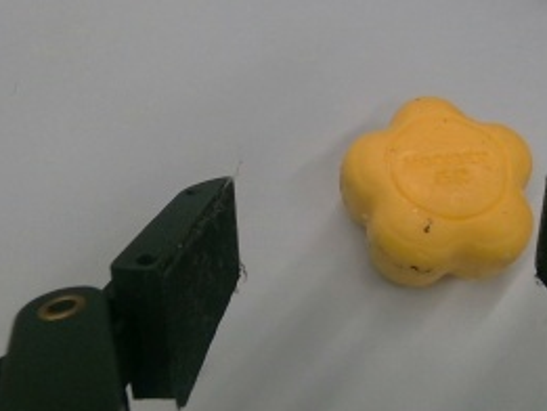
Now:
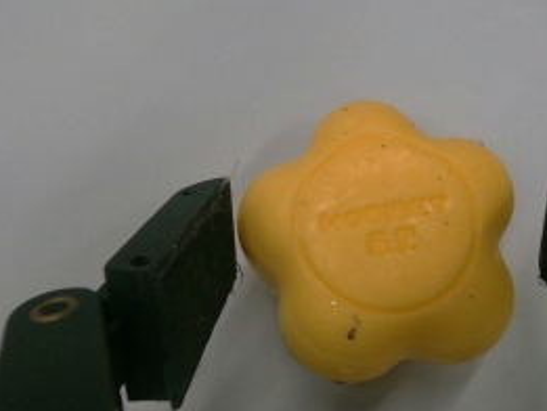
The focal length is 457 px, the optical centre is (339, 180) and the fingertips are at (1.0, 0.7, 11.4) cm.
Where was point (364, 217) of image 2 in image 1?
[433, 162]
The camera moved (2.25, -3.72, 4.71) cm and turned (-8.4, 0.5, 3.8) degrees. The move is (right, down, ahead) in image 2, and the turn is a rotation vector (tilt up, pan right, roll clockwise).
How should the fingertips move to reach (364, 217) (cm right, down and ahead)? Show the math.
Match in image 1: (433, 162)
Lens distortion: small
Corrected for the turn = (433, 162) rotated by (8.4, -0.5, -3.8) degrees = (427, 88)
Disparity in y = 88 − 217 = -129 px
Pixels from centre = 88 − 180 = -92 px
Depth = (focal length × move down − pixels from centre × move ahead) ÷ disparity = (457 × (-3.72) − (-92) × 4.71) ÷ (-129) = (-1700.04 − (-433.32)) ÷ (-129) = -1266.72 ÷ (-129) = 9.8 cm
Right of the camera = (x − centre x) × depth ÷ focal length = (364 − 339) × 9.8 ÷ 457 = 0.5 cm
Down from the camera = (y − centre y) × depth ÷ focal length = (217 − 180) × 9.8 ÷ 457 = 0.8 cm
Offset = (right, down, depth) − fingertips = (0.5, 0.8, 9.8) − (1.0, 0.7, 11.4) = (-0.5, 0.1, -1.6) cm
Is that point where the fingertips would close? yes
